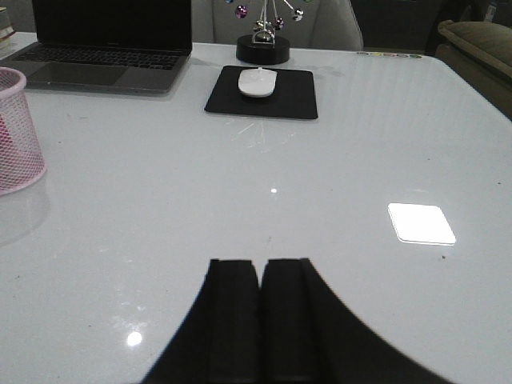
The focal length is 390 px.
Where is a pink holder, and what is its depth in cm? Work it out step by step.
Position in the image: (22, 163)
Edge pixels: (22, 73), (22, 187)
Size in the image = 187 - 73 = 114 px
Actual size ≈ 11.0 cm
Depth = focal length × actual size / size in the image = 390 × 11.0 / 114 = 37.6 cm
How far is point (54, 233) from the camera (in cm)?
34.6
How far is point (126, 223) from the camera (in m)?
0.360
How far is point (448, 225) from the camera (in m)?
0.380
